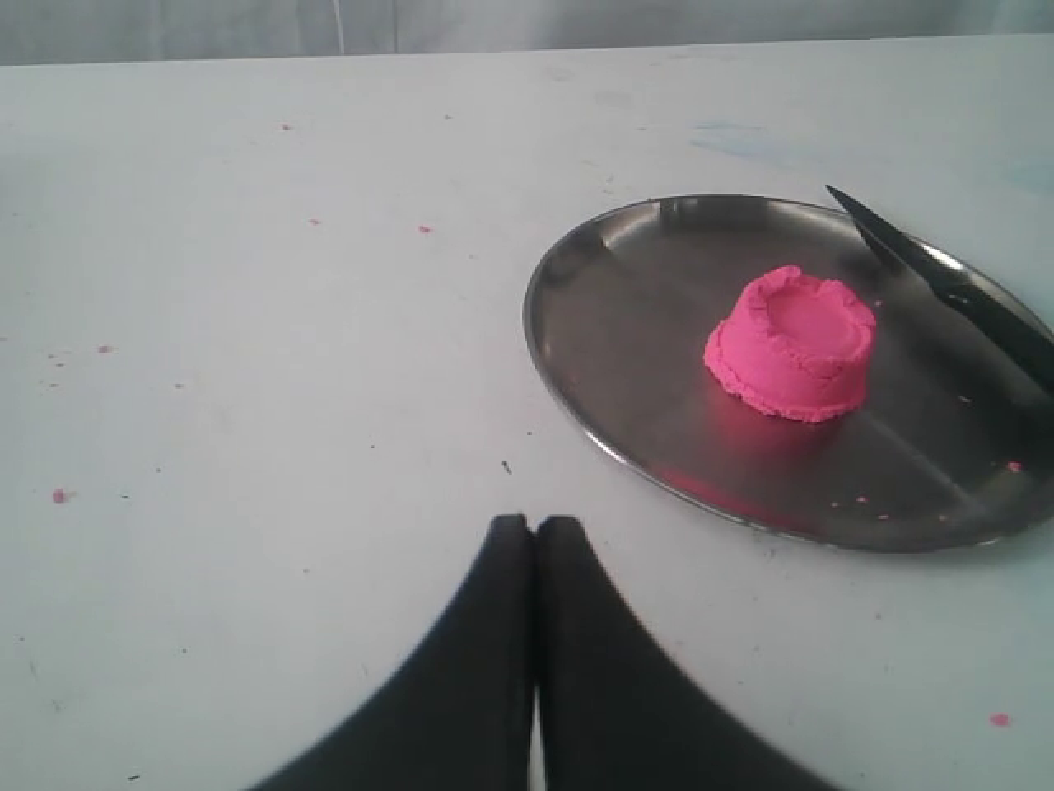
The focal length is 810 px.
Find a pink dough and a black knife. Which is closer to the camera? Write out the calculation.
Pink dough: pixel (794, 345), depth ≈ 34.8 cm
Black knife: pixel (956, 297), depth ≈ 41.5 cm
Comparison: 34.8 < 41.5
Answer: pink dough
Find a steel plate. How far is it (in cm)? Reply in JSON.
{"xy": [643, 330], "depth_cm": 40.0}
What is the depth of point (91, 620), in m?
0.262
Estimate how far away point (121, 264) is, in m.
0.426
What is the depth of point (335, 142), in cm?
56.1
